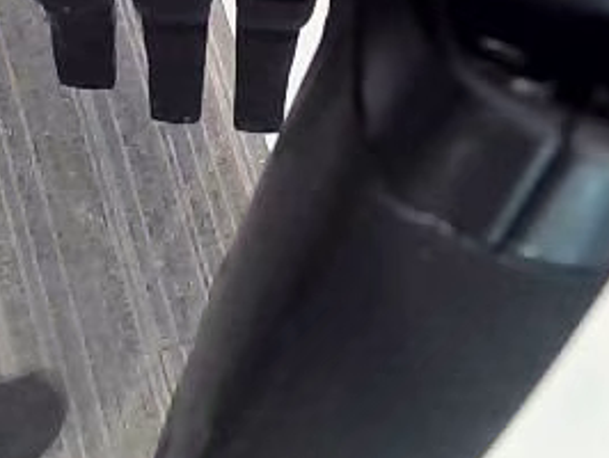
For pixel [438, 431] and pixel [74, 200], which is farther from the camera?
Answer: Pixel [74, 200].
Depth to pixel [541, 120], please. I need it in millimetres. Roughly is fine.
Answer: 47 mm.
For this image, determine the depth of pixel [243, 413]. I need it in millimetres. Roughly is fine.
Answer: 69 mm.
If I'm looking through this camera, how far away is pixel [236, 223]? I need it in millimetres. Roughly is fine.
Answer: 671 mm.
